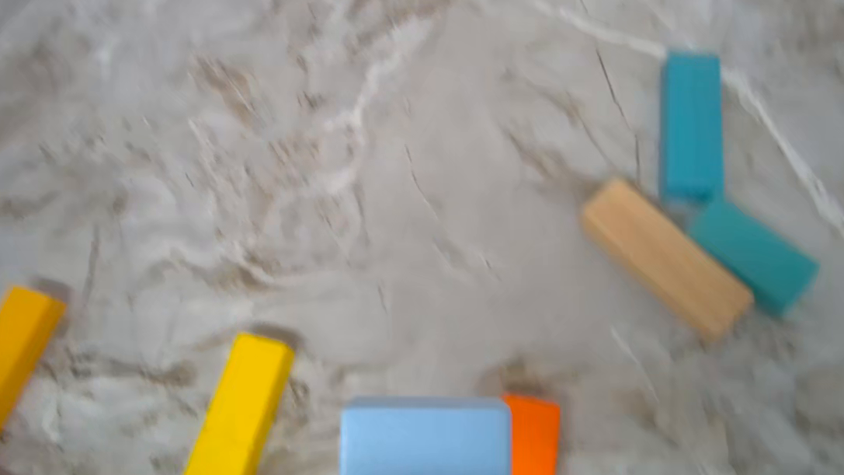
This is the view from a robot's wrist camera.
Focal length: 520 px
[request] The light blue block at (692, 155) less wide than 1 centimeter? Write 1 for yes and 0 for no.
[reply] 0
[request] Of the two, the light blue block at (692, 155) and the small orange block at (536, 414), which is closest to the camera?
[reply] the small orange block
